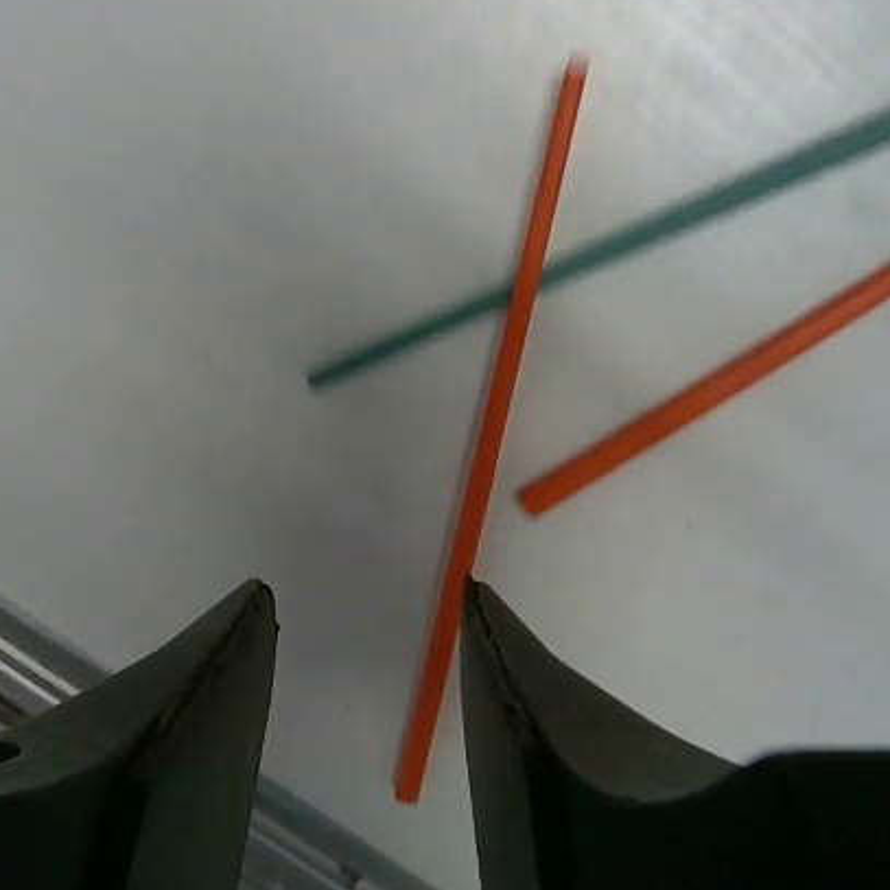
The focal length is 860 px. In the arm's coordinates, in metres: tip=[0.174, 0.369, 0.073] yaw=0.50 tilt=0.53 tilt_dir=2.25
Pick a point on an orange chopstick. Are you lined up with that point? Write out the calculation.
Orange chopstick: at (418, 735)
Where the gripper would land: (405, 483)
Error right in the image ≈ 0.005 m
Error up in the image ≈ -0.073 m
Image right, in the arm's axes = (cos(yaw), sin(yaw)) = (cos(0.50), sin(0.50)) = (0.878, 0.479)
Image up, in the arm's axes = (-sin(yaw), cos(yaw)) = (-0.479, 0.878)
Move = error right × image right + error up × image up = 0.005 × (0.878, 0.479) + (-0.073) × (-0.479, 0.878) = (0.039, -0.062) m
New position = tip + move = (0.174, 0.369) + (0.039, -0.062) = (0.213, 0.307) m
Distance to move = √(0.039² + (-0.062)²) = 0.073 m
Lined up (within 0.02 m)? 0.073 ≥ 0.02, so no
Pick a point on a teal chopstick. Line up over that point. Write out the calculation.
Teal chopstick: at (418, 331)
Where the gripper would land: (405, 483)
Error right in the image ≈ 0.003 m
Error up in the image ≈ 0.037 m
Image right, in the arm's axes = (cos(yaw), sin(yaw)) = (cos(0.50), sin(0.50)) = (0.878, 0.479)
Image up, in the arm's axes = (-sin(yaw), cos(yaw)) = (-0.479, 0.878)
Move = error right × image right + error up × image up = 0.003 × (0.878, 0.479) + 0.037 × (-0.479, 0.878) = (-0.015, 0.034) m
New position = tip + move = (0.174, 0.369) + (-0.015, 0.034) = (0.159, 0.403) m
Distance to move = √((-0.015)² + 0.034²) = 0.037 m
Lined up before moving (within 0.02 m)? 0.037 ≥ 0.02, so no
